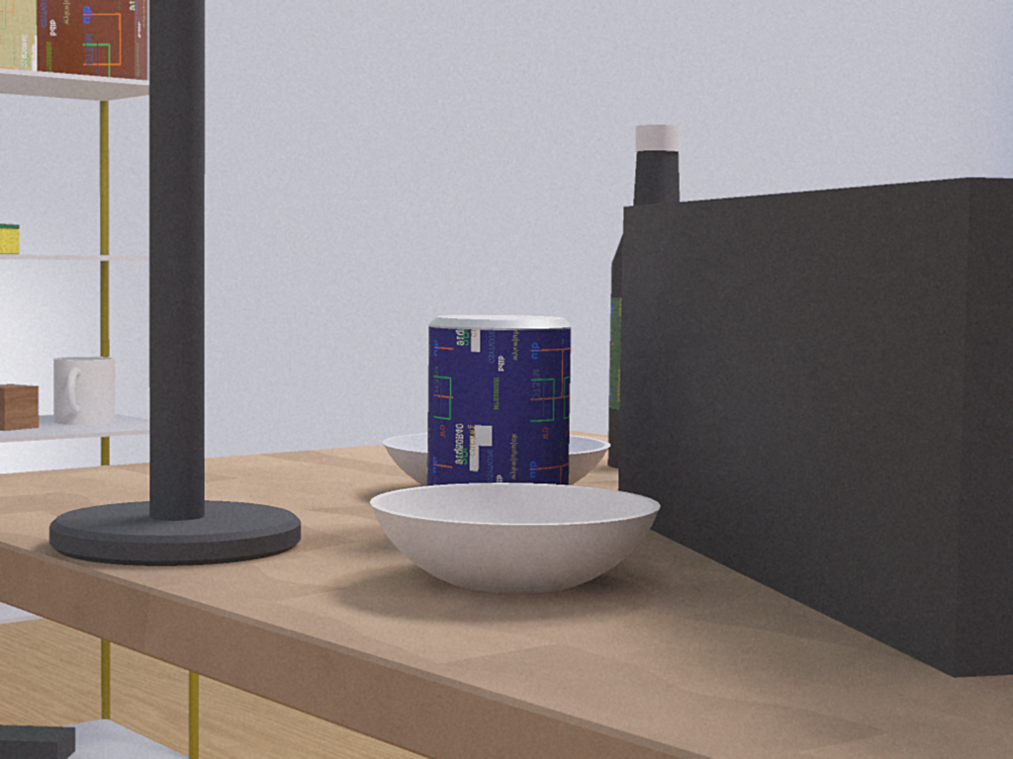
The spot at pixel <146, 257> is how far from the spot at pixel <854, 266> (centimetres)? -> 150.0 cm.
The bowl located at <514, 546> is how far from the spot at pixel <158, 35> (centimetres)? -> 30.3 cm.
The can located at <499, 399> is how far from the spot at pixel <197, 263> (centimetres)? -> 16.3 cm.
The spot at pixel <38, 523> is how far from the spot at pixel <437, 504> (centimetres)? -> 23.4 cm.
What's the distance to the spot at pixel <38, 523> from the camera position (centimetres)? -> 89.1 cm.
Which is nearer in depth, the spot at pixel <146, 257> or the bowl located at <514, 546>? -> The bowl located at <514, 546>.
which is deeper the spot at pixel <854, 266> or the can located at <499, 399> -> The can located at <499, 399>.
